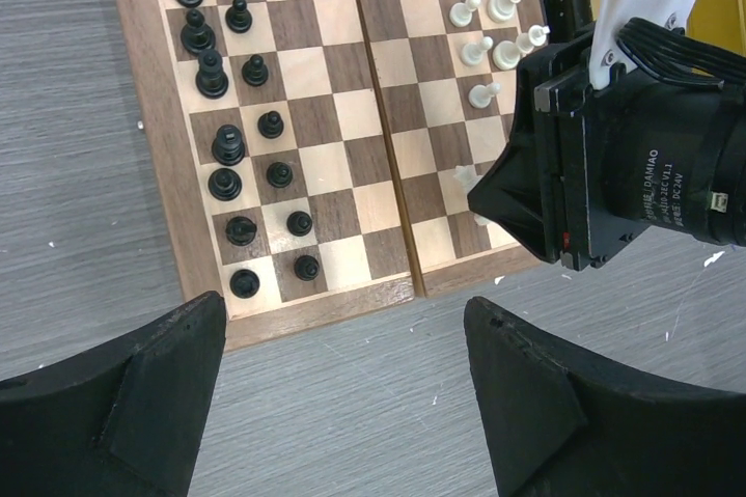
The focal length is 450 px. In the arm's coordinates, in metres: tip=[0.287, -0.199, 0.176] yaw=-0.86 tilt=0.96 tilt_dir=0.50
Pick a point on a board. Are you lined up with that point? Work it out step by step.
Board: at (306, 38)
Going straight down, the gripper lands at: (282, 292)
Offset right in the image ~ 0.012 m
Offset up in the image ~ 0.159 m
Image right, in the arm's axes = (cos(yaw), sin(yaw)) = (cos(-0.86), sin(-0.86)) = (0.652, -0.758)
Image up, in the arm's axes = (-sin(yaw), cos(yaw)) = (0.758, 0.652)
Move = offset right * image right + offset up * image up = 0.012 * (0.652, -0.758) + 0.159 * (0.758, 0.652) = (0.128, 0.095) m
New position = tip + move = (0.287, -0.199) + (0.128, 0.095) = (0.415, -0.104) m
Distance to move = sqrt(0.128**2 + 0.095**2) = 0.159 m
Lined up (within 0.02 m)? 0.159 >= 0.02, so no
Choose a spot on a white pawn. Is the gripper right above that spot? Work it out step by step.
White pawn: at (474, 51)
Going straight down, the gripper lands at: (282, 292)
Offset right in the image ~ 0.127 m
Offset up in the image ~ 0.164 m
Image right, in the arm's axes = (cos(yaw), sin(yaw)) = (cos(-0.86), sin(-0.86)) = (0.652, -0.758)
Image up, in the arm's axes = (-sin(yaw), cos(yaw)) = (0.758, 0.652)
Move = offset right * image right + offset up * image up = 0.127 * (0.652, -0.758) + 0.164 * (0.758, 0.652) = (0.207, 0.011) m
New position = tip + move = (0.287, -0.199) + (0.207, 0.011) = (0.494, -0.188) m
Distance to move = sqrt(0.207**2 + 0.011**2) = 0.207 m
Lined up (within 0.02 m)? 0.207 >= 0.02, so no
